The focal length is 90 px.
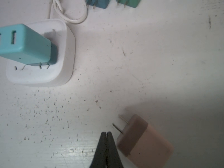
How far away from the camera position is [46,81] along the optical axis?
123mm

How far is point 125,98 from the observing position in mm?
136

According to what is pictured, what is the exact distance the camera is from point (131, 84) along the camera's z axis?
0.14m

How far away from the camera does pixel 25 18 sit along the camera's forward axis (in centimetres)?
18.8

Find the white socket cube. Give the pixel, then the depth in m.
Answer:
(62, 58), 0.125 m

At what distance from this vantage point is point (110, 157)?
0.06 metres

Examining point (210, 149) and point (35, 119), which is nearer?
point (210, 149)

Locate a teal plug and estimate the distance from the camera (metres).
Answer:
[20,43], 0.080 metres

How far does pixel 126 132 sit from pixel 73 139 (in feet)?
0.26

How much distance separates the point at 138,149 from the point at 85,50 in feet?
0.49

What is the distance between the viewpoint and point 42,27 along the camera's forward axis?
0.14 metres

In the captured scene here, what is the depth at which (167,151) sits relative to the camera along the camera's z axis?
0.10 m

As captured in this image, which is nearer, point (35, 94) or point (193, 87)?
point (193, 87)

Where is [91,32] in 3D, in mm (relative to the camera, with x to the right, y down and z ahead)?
(-36, -84, 162)

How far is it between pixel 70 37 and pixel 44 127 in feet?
0.45

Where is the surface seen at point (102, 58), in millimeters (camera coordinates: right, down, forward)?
(-16, -39, 151)

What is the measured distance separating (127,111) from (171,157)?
0.07 m

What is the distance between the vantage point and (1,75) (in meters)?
0.17

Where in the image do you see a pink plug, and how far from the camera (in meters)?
[144,139], 0.101 meters
